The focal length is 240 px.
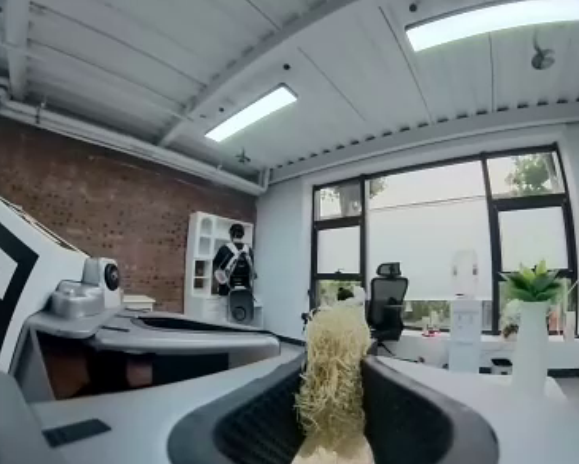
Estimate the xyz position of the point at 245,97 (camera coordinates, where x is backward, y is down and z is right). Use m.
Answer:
(-2.389, -1.407, -0.506)

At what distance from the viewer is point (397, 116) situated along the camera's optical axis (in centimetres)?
240.6

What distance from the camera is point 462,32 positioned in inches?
37.16

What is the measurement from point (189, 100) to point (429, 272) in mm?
3450

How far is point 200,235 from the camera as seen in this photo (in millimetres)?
3317

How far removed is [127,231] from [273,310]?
7.852 feet

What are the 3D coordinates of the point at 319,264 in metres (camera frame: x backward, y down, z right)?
(-3.721, 0.514, 0.464)

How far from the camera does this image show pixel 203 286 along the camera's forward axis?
3409 millimetres

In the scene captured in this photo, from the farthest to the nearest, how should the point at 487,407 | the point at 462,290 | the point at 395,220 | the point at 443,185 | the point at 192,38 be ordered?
the point at 395,220 > the point at 443,185 > the point at 462,290 > the point at 192,38 > the point at 487,407

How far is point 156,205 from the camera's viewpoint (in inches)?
124.82

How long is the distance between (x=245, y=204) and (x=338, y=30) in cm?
315.9

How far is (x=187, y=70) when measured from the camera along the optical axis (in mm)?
2010

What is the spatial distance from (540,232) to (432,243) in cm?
129.4

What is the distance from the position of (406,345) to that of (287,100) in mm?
2608

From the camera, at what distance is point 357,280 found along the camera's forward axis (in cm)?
320.9

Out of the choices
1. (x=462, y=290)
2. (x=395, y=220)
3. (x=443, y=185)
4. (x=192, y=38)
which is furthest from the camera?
(x=395, y=220)

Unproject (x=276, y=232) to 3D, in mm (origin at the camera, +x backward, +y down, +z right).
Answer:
(-4019, 13, -215)

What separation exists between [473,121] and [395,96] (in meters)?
0.984

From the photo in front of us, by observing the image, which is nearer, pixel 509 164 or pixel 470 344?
pixel 470 344

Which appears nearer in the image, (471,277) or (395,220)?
(471,277)

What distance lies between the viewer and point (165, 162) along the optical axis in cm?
312.3

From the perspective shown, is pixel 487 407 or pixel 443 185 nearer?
pixel 487 407

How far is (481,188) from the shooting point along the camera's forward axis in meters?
2.269
